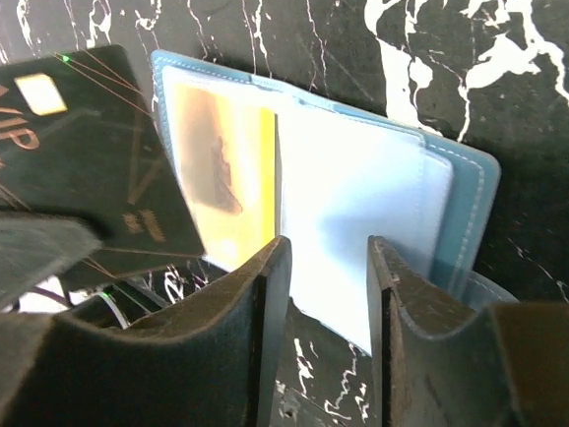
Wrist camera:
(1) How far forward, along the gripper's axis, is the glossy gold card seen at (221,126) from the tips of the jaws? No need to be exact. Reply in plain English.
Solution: The glossy gold card seen at (221,126) lies ahead of the gripper tips, along the gripper axis, by 51mm.
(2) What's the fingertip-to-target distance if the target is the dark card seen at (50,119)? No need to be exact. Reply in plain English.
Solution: The dark card seen at (50,119) lies roughly 95mm from the fingertips.
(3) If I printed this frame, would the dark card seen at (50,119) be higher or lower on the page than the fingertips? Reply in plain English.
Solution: The dark card seen at (50,119) is higher in the frame.
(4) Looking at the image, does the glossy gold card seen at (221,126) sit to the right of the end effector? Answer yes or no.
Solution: no
